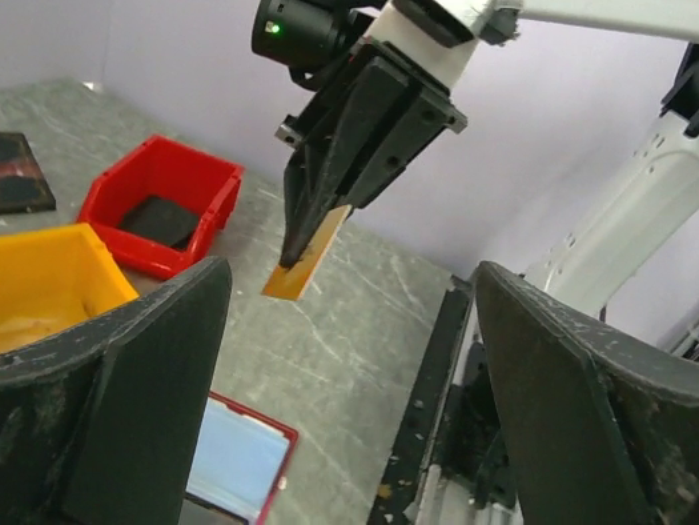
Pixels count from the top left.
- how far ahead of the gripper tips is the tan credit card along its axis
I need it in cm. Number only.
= 7.4
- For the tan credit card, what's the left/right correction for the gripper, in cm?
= left by 4.0
